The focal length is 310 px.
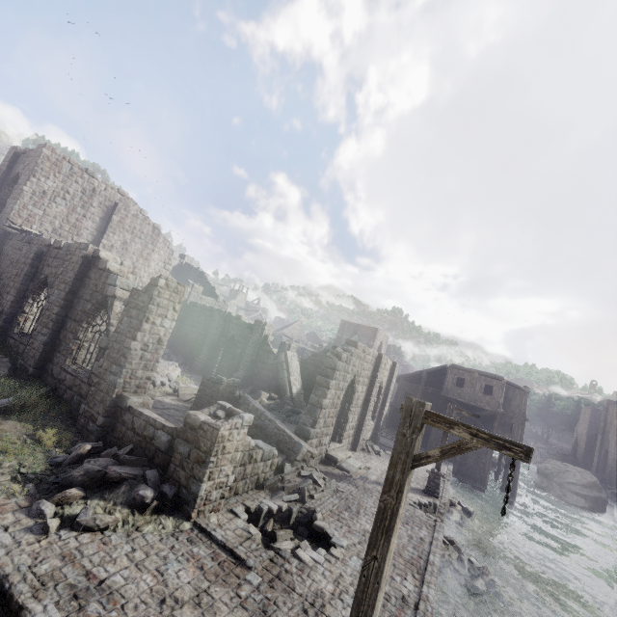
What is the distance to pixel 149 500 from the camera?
7.55m

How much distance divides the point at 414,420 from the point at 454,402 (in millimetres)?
29103

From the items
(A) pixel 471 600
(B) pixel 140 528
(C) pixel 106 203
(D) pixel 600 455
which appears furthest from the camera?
(D) pixel 600 455

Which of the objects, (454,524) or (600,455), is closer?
(454,524)

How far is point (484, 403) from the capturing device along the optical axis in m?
28.1

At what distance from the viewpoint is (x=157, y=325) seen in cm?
1124

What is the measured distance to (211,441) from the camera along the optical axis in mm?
8172

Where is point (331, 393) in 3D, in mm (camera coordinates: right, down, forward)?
(1112, 4189, 15148)

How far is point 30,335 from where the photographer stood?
584 inches

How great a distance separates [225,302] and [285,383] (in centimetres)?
1592

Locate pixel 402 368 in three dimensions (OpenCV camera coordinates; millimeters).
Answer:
(20833, 13354, 68375)

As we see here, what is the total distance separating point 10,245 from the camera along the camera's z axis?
1800 centimetres

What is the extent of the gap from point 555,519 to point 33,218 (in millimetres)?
46952

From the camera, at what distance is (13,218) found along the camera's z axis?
18.7 meters

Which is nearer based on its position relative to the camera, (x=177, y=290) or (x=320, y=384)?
(x=177, y=290)

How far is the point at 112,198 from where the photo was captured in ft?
76.5

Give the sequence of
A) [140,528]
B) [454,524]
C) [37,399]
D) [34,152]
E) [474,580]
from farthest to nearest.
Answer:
[34,152] > [454,524] > [474,580] > [37,399] > [140,528]

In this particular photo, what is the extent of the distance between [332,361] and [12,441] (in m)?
11.5

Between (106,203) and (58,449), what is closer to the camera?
(58,449)

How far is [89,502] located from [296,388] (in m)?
17.1

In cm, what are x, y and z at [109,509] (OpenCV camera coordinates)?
(-460, 464, 712)

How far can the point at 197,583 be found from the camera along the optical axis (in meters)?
6.15

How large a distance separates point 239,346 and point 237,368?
1.90 m
